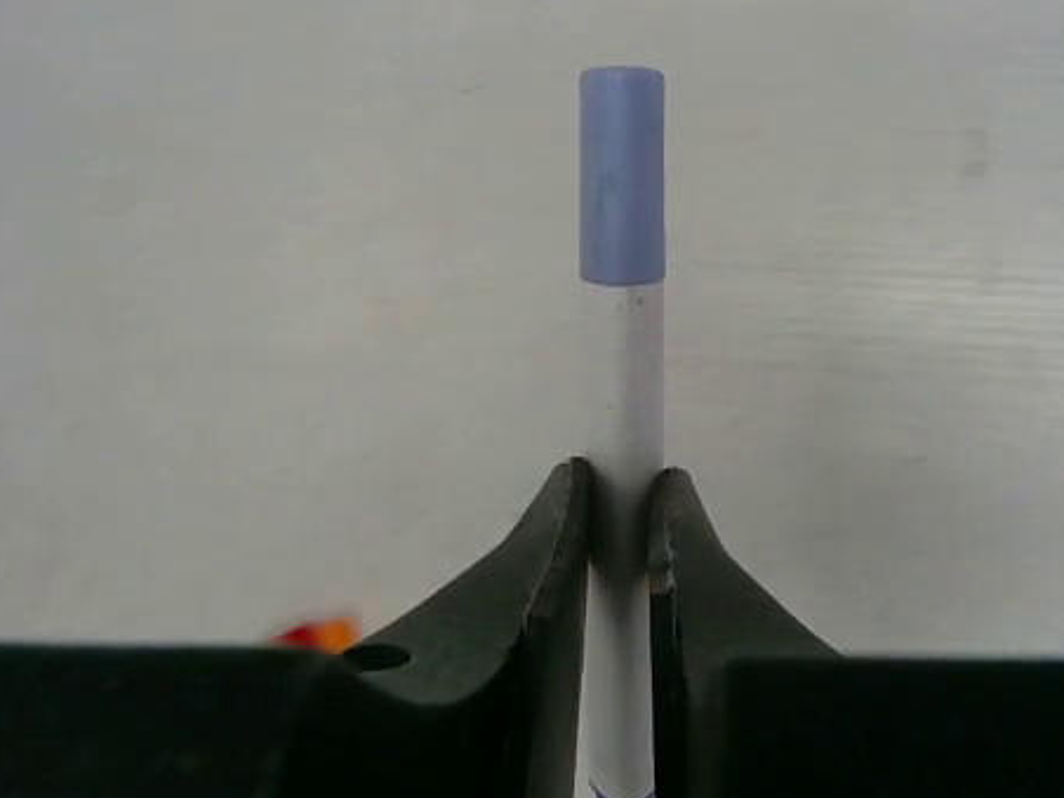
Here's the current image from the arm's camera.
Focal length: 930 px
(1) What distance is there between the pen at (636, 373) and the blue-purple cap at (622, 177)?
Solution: 0.028 m
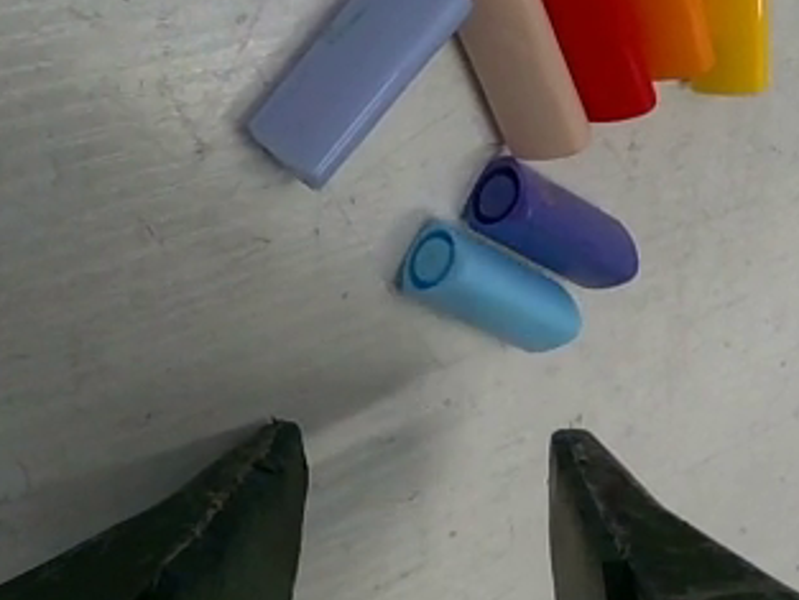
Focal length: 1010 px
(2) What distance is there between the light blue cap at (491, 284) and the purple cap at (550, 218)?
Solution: 0.013 m
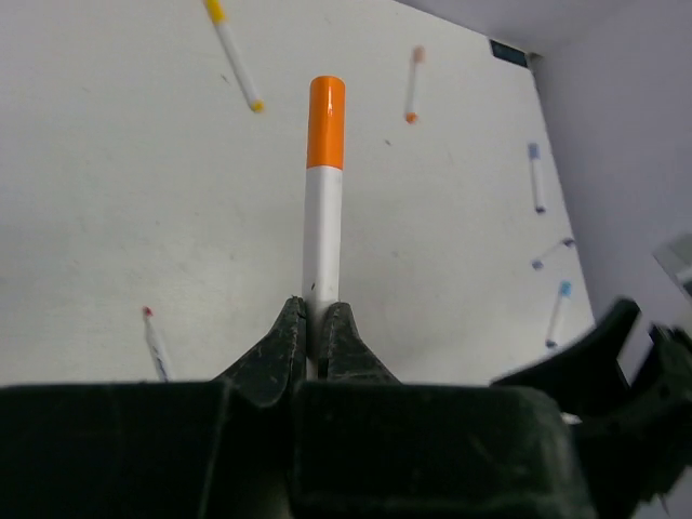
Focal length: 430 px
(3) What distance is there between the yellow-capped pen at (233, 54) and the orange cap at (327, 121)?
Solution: 0.346 m
